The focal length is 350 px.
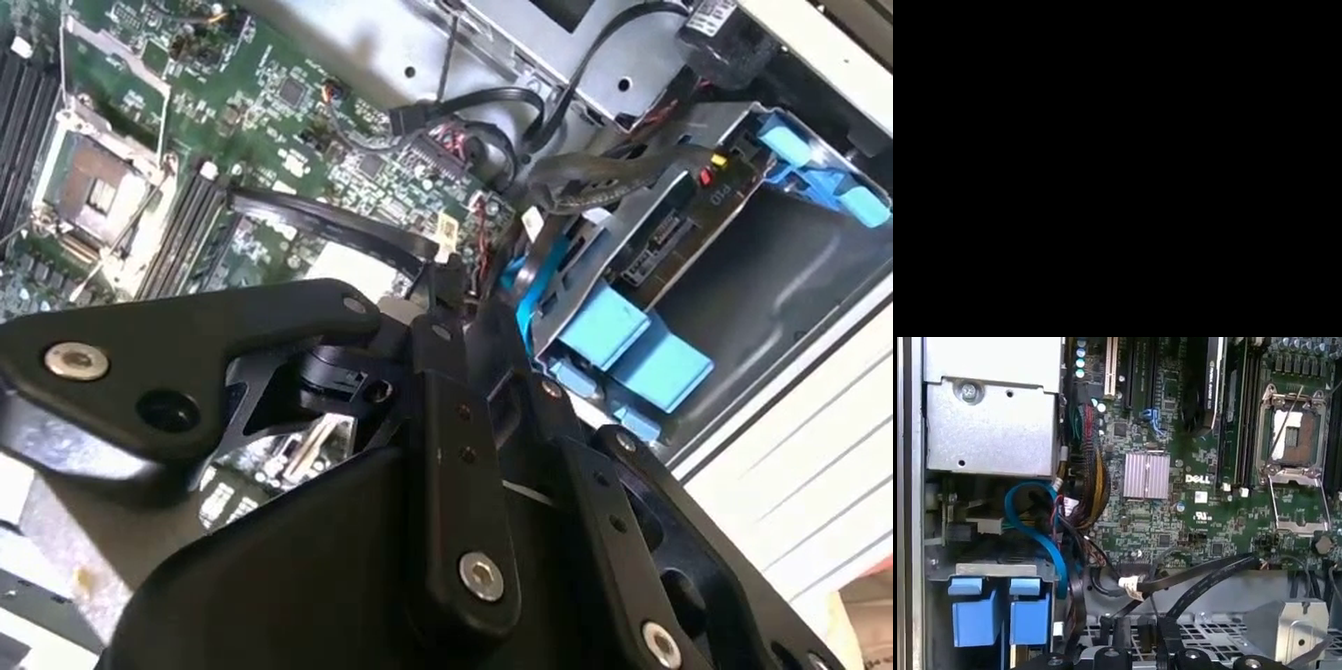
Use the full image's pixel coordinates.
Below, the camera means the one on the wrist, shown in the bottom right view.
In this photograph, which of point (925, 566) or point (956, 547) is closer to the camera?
point (925, 566)

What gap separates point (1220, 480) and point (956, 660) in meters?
0.279

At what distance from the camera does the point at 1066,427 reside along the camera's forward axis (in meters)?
0.317

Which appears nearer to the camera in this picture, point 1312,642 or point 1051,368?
point 1051,368

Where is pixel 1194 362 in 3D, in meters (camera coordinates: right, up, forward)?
(0.063, 0.119, 0.301)

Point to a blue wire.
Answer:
(1041, 538)

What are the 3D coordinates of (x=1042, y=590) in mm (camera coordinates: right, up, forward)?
(-46, -52, 202)

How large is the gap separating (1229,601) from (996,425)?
311mm

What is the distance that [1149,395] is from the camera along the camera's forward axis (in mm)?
333

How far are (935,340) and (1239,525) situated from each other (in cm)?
30.5

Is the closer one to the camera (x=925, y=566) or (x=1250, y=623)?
(x=925, y=566)

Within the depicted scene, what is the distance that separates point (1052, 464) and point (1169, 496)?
182mm

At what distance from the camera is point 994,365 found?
176mm

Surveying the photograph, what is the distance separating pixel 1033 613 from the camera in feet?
0.642

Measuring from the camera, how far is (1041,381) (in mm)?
181

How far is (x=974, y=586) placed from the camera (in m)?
0.185

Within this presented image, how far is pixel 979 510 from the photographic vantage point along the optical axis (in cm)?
24.8

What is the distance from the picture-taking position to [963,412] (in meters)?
0.176
